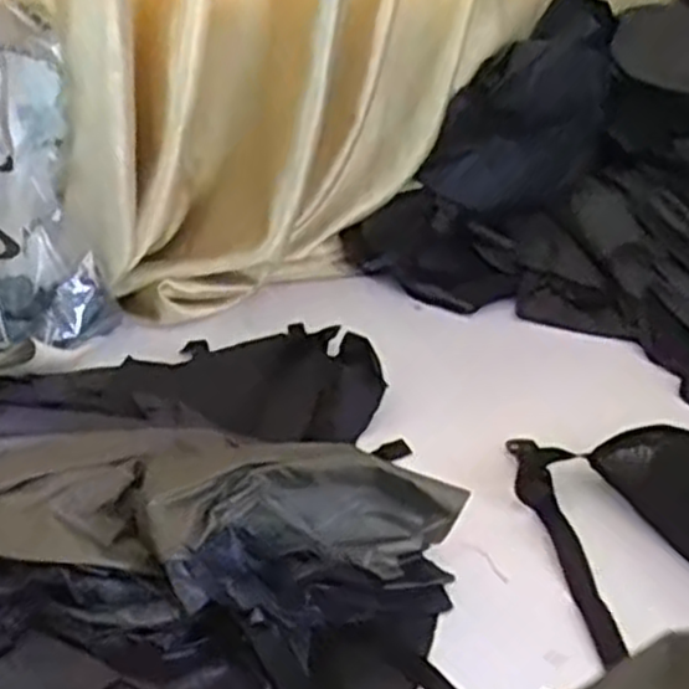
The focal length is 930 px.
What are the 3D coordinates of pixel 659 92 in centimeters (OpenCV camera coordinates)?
(45.5, -36.3, 137.1)

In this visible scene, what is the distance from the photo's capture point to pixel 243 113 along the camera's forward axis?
3.574 ft

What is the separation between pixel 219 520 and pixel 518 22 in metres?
0.905

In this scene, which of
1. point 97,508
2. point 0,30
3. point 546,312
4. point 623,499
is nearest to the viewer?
point 97,508

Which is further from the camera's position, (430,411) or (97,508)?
(430,411)

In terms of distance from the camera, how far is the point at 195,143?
1.107 meters

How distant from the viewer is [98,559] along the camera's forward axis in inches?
24.48

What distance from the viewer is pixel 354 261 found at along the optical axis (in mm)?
1276

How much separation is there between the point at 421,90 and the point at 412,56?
0.154 ft

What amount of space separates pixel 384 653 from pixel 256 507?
5.63 inches

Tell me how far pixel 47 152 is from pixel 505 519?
1.880 ft

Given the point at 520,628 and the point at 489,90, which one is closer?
the point at 520,628

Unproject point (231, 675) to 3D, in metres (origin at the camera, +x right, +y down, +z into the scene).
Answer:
(-0.077, 0.227, 0.630)

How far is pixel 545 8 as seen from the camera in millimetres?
1279

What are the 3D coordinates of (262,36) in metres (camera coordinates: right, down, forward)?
(-0.091, -0.340, 1.054)

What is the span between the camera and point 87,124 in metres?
0.935

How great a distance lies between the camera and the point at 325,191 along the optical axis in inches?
48.02

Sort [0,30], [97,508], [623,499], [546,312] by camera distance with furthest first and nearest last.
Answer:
[546,312], [0,30], [623,499], [97,508]

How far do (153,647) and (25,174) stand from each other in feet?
1.776

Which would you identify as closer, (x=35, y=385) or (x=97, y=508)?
(x=97, y=508)

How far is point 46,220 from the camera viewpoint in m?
0.970

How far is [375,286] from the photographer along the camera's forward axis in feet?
3.965

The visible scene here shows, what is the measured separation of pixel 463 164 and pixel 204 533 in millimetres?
808
